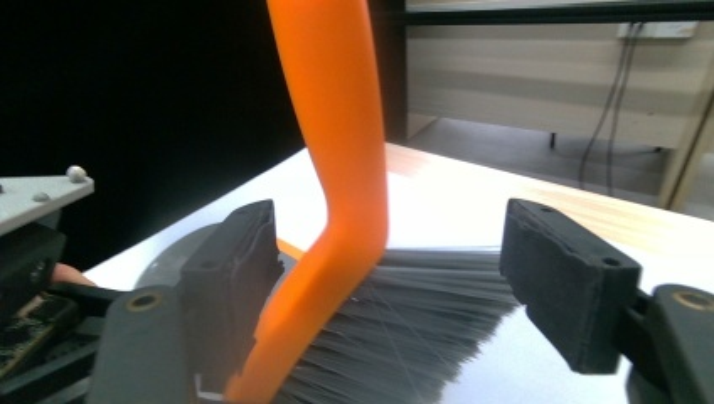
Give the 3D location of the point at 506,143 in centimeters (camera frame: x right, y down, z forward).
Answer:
(74.2, -28.4, 181.0)

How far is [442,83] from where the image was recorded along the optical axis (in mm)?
1489

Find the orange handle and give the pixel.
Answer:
(341,127)

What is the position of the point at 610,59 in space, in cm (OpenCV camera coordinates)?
(78.1, -43.5, 111.5)

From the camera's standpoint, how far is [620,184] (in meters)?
1.39

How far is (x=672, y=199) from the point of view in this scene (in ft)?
4.00

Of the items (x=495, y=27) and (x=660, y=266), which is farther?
(x=495, y=27)

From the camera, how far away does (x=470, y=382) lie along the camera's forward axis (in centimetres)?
24.0

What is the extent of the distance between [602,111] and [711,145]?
1.003 feet

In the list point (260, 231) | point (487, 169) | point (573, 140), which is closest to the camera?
point (260, 231)

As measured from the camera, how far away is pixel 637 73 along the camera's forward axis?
109.8cm

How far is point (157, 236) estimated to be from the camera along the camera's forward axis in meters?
0.44

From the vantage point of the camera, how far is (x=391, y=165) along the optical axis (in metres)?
0.53

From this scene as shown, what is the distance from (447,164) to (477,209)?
0.444 feet

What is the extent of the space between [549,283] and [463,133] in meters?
2.01

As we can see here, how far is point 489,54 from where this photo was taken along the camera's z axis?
1.33 m

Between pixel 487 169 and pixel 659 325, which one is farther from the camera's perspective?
pixel 487 169

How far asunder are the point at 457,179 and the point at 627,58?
1007mm
